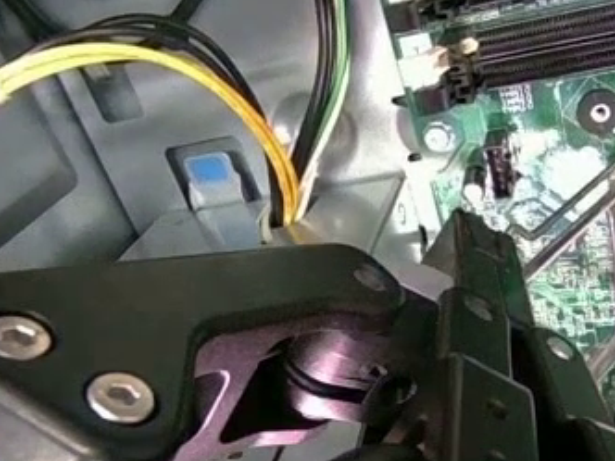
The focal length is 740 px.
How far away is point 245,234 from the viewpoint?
0.220 meters

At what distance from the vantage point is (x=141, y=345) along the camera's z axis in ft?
0.269

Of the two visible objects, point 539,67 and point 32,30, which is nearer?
point 539,67

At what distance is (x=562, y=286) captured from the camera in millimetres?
210

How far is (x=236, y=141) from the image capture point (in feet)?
0.761

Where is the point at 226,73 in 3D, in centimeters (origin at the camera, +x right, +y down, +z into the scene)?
(-1.7, -3.4, 17.1)

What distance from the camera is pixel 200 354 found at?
0.089 m

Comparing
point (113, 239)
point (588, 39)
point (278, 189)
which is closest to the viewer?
point (588, 39)

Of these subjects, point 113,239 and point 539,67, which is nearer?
point 539,67

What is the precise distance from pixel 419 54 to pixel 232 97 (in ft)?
0.146

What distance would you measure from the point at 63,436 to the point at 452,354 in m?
0.051

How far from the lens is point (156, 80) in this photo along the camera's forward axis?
0.230 m

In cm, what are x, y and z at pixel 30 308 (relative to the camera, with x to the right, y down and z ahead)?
(-2.8, 0.8, 8.1)

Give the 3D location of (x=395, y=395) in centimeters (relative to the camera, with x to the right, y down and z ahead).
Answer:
(1.3, 2.5, 10.8)

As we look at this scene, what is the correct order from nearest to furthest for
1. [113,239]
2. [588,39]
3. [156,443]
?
[156,443]
[588,39]
[113,239]

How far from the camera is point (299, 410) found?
10.9 cm

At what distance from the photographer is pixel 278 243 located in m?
0.204

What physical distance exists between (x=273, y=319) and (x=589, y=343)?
0.152m

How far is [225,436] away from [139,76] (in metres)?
0.153

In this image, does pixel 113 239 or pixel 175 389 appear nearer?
pixel 175 389

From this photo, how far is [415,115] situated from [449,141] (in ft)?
0.037

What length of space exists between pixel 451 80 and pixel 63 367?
12.7 centimetres

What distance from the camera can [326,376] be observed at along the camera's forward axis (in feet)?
0.363
